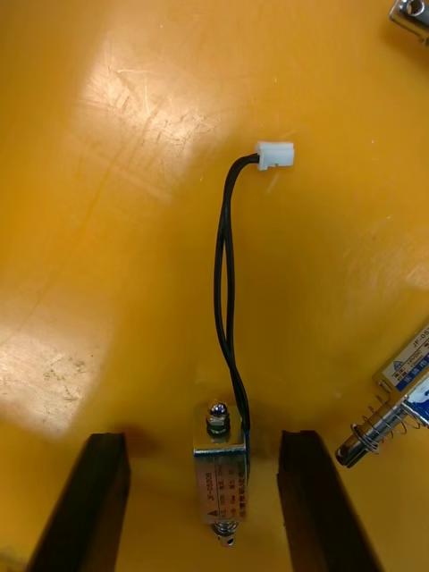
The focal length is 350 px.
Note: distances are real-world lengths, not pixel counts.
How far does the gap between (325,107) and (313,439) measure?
3.39 inches

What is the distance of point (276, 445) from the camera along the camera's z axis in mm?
107

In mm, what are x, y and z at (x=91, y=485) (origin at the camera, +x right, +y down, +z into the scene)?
(-28, 51, 85)

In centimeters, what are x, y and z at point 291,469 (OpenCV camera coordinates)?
(2.3, 5.1, 9.2)

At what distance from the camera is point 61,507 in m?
0.080

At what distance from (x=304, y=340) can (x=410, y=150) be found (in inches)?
2.16

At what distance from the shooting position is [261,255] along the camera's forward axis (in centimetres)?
9.2

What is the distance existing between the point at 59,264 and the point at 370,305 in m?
0.084

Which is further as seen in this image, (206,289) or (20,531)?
(20,531)

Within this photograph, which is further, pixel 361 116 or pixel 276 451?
pixel 276 451

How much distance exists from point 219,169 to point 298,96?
0.082 ft

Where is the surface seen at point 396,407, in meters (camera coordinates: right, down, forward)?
(0.051, 0.035, 0.093)

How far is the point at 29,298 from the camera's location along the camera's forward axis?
96 millimetres

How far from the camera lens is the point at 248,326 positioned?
97mm

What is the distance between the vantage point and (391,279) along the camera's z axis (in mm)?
93

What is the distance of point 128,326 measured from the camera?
0.097 meters

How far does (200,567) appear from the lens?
0.119 meters

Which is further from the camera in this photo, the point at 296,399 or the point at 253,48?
the point at 296,399

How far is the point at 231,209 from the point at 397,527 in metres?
0.117

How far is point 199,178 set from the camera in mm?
87
